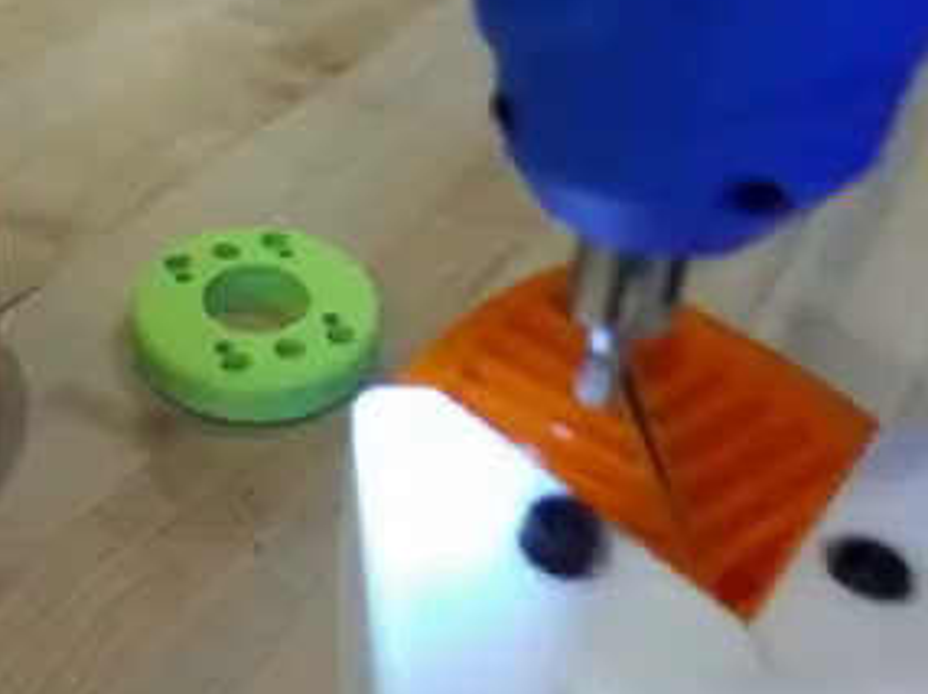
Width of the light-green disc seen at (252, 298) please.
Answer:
8.4 centimetres
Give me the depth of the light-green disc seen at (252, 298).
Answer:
43.7 centimetres
